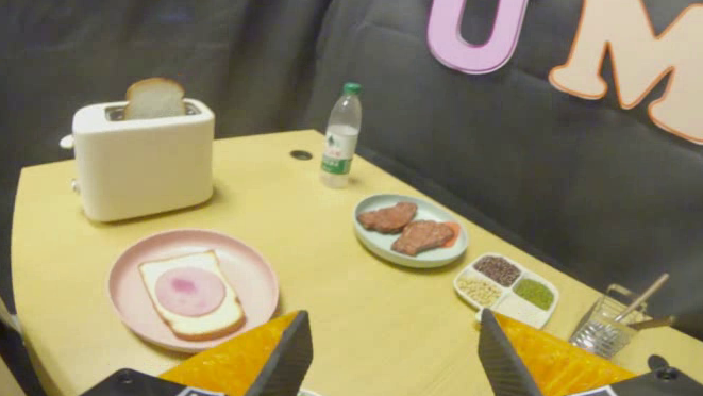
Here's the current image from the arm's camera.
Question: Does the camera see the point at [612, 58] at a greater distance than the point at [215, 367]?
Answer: yep

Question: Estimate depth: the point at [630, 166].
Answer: Roughly 18.8in from the viewpoint.

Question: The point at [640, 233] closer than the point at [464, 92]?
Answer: yep

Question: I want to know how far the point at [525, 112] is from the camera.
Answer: 24.2in or so.

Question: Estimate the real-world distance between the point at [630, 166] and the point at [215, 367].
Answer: I get 26.6in.

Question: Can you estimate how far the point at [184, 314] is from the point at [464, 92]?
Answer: Estimated: 27.9in.

